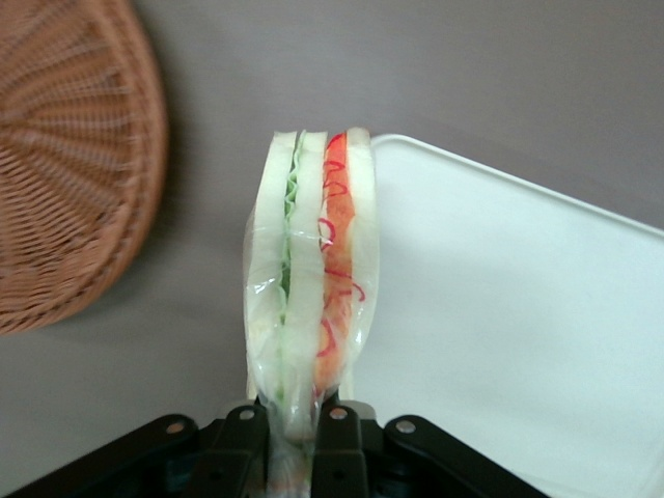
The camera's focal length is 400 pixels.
Operator: By what amount is the point at (533,139) deeper than the point at (125,216) (centimetres)? Answer in a sentence.
Robot: Taking the point at (125,216) as the reference, the point at (533,139) is farther away by 4.5 cm.
Operator: What's the depth of the sandwich in this frame (centimetres)? Answer in a sentence.
Robot: Measured from the camera, the sandwich is 13.9 cm away.
